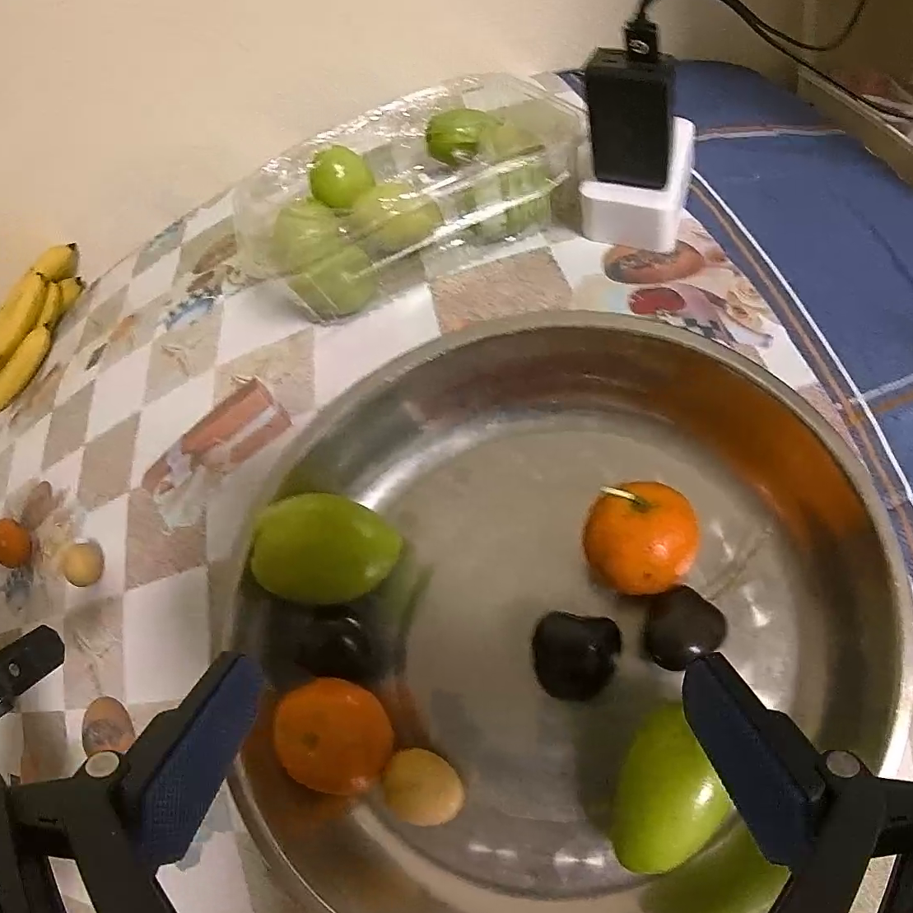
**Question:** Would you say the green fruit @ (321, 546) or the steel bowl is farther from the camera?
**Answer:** steel bowl

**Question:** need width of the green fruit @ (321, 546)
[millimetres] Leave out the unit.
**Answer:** 50

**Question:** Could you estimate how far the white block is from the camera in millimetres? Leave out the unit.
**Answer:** 205

